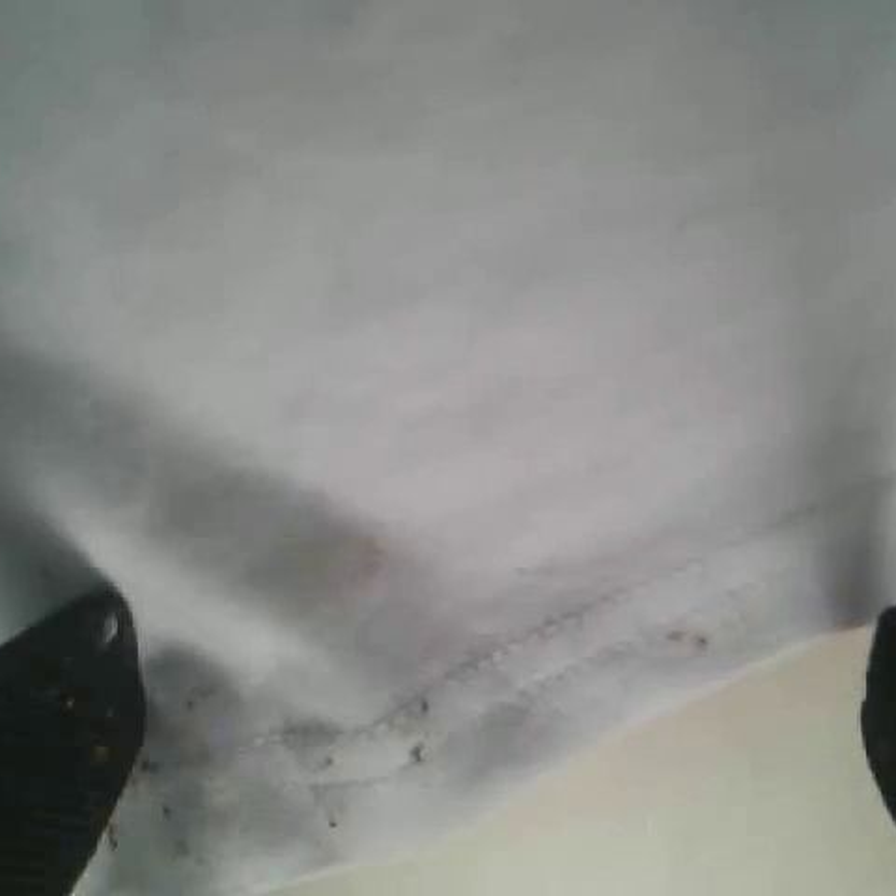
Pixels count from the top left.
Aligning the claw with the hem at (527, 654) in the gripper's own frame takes zero centimetres right and one centimetre down.
